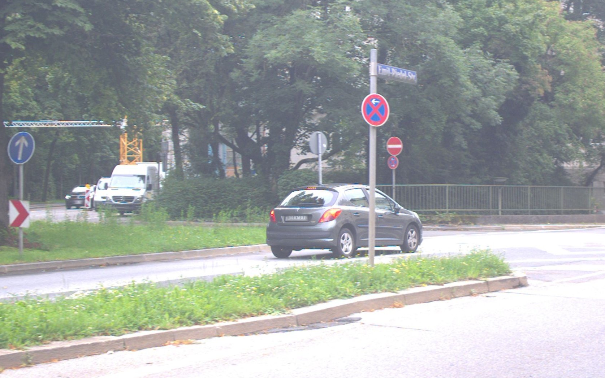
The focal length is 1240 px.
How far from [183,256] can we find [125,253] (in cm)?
115

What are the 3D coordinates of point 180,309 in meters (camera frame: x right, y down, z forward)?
(-1.14, 1.12, 11.59)

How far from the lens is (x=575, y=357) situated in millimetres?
10802

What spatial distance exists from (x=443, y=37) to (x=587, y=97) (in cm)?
1051

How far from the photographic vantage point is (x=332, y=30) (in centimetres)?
4074

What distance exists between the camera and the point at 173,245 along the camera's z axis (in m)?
25.7

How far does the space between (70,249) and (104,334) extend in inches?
623

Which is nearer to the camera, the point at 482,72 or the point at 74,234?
the point at 74,234

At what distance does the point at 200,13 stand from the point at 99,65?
4554 millimetres

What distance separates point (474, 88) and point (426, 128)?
184 inches

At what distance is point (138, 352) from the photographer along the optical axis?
10494 mm

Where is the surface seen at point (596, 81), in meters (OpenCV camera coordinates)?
(11.11, -4.04, 46.69)

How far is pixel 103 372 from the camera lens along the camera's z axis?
9424 mm

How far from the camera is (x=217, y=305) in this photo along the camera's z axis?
12.1 meters

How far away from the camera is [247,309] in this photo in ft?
40.3

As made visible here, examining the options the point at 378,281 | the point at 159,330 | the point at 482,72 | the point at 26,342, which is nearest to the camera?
the point at 26,342

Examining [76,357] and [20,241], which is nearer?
[76,357]

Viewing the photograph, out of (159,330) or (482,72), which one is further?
(482,72)

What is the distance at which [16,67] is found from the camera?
2681 cm

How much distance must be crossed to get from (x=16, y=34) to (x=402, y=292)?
45.0ft

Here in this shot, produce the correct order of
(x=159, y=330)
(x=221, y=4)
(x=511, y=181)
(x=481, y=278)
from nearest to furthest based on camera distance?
1. (x=159, y=330)
2. (x=481, y=278)
3. (x=221, y=4)
4. (x=511, y=181)

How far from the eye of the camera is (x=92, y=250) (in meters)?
25.7

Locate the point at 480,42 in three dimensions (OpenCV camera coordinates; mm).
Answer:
(6206, -5070, 43171)
